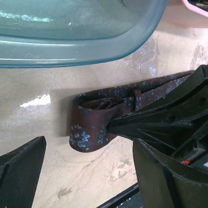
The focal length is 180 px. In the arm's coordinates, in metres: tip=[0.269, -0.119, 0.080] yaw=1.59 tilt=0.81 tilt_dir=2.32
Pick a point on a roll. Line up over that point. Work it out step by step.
Roll: at (91, 123)
Where the gripper would land: (50, 115)
Gap right in the picture ≈ 0.028 m
Gap up in the picture ≈ -0.005 m
Picture right, in the arm's axes = (cos(yaw), sin(yaw)) = (cos(1.59), sin(1.59)) = (-0.019, 1.000)
Picture up, in the arm's axes = (-sin(yaw), cos(yaw)) = (-1.000, -0.019)
Move = gap right × picture right + gap up × picture up = 0.028 × (-0.019, 1.000) + (-0.005) × (-1.000, -0.019) = (0.004, 0.028) m
New position = tip + move = (0.269, -0.119) + (0.004, 0.028) = (0.273, -0.091) m
Length of the move = √(0.004² + 0.028²) = 0.028 m
Lined up before moving (within 0.02 m)? 0.028 ≥ 0.02, so no
